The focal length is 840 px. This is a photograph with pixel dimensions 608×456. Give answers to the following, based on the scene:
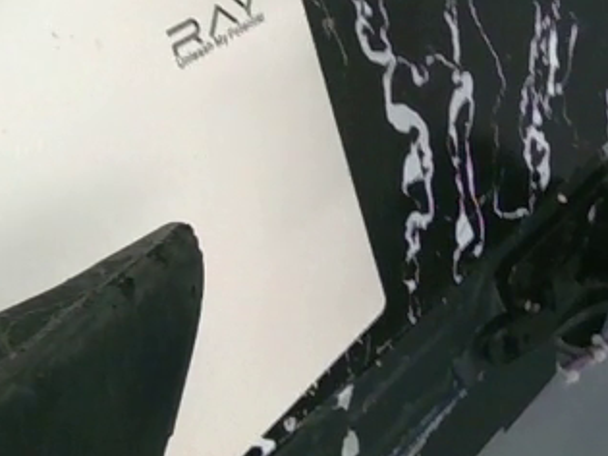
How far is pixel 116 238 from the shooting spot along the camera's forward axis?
288mm

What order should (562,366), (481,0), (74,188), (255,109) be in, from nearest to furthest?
(74,188)
(255,109)
(481,0)
(562,366)

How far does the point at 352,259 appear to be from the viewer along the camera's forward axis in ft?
1.211

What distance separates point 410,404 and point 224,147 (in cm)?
20.0

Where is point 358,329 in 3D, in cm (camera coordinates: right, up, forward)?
(2.6, -4.5, 38.1)

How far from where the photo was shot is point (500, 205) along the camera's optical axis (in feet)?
1.501

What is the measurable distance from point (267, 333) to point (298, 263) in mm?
30

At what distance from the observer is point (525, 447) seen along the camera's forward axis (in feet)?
1.808

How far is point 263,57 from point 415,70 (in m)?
0.094

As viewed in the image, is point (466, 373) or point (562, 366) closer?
point (466, 373)

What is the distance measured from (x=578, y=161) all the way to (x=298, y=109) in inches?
10.04

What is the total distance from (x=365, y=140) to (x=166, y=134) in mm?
105

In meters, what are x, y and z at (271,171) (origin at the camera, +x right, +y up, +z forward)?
(-0.011, 0.022, 0.326)

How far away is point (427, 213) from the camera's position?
0.411 m

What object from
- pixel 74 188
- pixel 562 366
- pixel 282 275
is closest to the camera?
pixel 74 188

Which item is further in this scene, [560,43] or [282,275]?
[560,43]

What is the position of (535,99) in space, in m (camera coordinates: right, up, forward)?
(0.132, 0.073, 0.459)

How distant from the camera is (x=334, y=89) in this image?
1.126 feet

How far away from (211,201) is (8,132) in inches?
3.12

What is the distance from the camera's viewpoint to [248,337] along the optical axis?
333 mm

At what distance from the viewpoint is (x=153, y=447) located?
133 mm

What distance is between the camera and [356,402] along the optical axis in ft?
1.344

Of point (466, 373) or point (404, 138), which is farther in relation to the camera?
point (466, 373)
